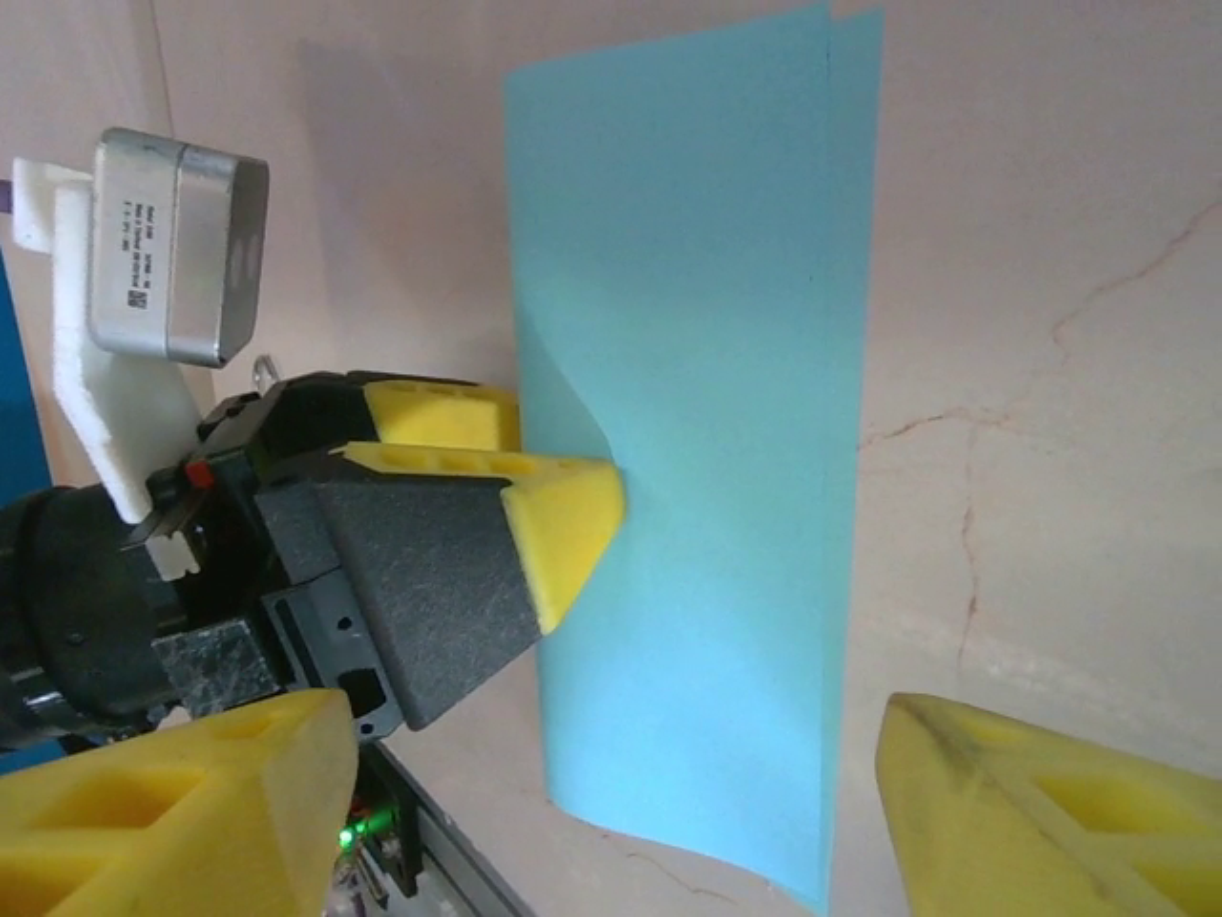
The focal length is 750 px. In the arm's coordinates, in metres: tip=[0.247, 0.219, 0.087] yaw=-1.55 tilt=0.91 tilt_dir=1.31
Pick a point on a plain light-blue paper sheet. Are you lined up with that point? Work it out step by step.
Plain light-blue paper sheet: pixel (694, 170)
Where the gripper would land if lowered straight down: (939, 574)
Gap right in the picture ≈ -0.066 m
Gap up in the picture ≈ 0.077 m
Picture right, in the arm's axes = (cos(yaw), sin(yaw)) = (cos(-1.55), sin(-1.55)) = (0.021, -1.000)
Picture up, in the arm's axes = (-sin(yaw), cos(yaw)) = (1.000, 0.021)
Move = gap right × picture right + gap up × picture up = -0.066 × (0.021, -1.000) + 0.077 × (1.000, 0.021) = (0.076, 0.068) m
Goal = tip + move = (0.247, 0.219) + (0.076, 0.068) = (0.323, 0.287) m
Length of the move = √(0.076² + 0.068²) = 0.102 m
Lined up (within 0.02 m)? 0.102 ≥ 0.02, so no
